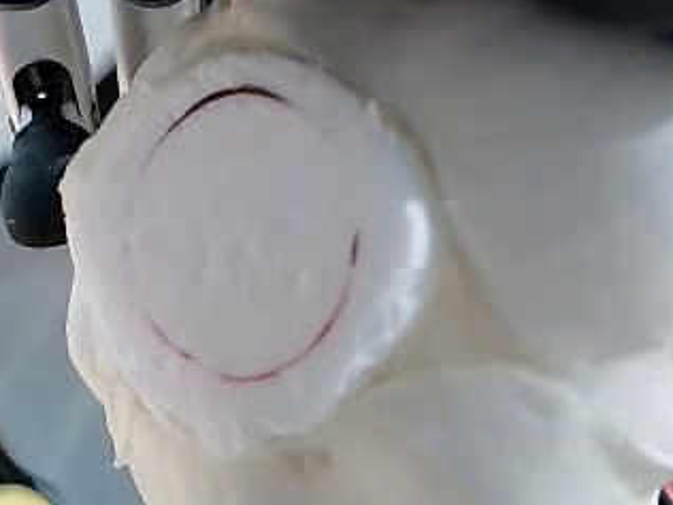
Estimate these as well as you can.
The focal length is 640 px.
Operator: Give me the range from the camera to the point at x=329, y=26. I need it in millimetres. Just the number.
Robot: 73
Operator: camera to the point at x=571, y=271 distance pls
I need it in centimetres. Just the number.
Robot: 6.7
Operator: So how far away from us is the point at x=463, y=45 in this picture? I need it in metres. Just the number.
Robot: 0.069
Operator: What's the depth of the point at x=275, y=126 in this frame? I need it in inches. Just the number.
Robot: 2.7
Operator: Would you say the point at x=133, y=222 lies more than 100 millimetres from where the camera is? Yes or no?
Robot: no
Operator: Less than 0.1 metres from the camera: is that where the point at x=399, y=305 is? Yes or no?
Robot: yes
